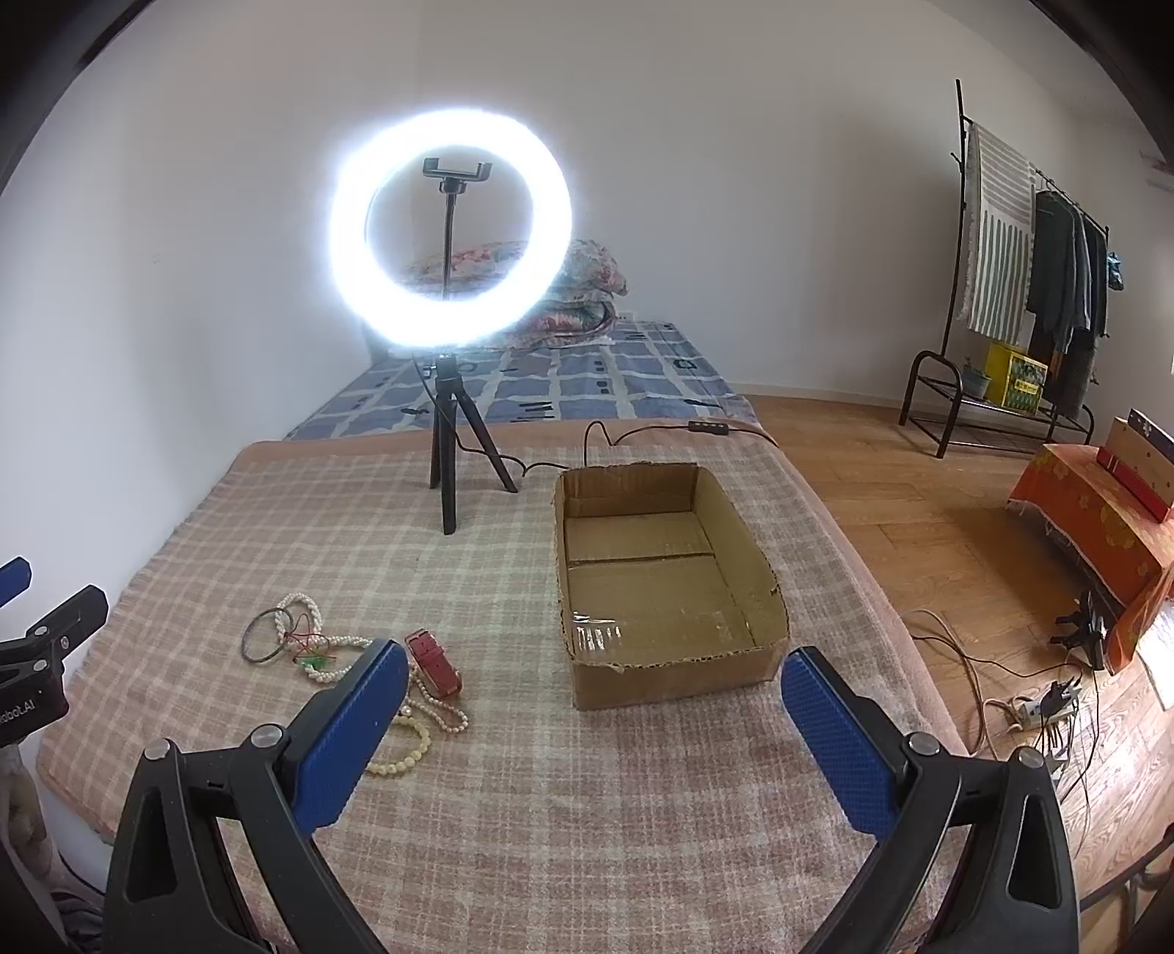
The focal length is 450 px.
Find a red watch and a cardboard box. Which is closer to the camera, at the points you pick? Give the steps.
Red watch: pixel (438, 674), depth ≈ 30.4 cm
Cardboard box: pixel (670, 597), depth ≈ 41.4 cm
Comparison: 30.4 < 41.4
Closer: red watch
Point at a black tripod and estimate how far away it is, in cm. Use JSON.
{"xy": [450, 389], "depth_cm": 48.6}
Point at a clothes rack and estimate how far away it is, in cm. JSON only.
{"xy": [947, 389], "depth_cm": 142.5}
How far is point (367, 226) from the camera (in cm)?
37.9
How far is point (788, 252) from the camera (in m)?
1.51
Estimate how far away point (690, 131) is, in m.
1.25
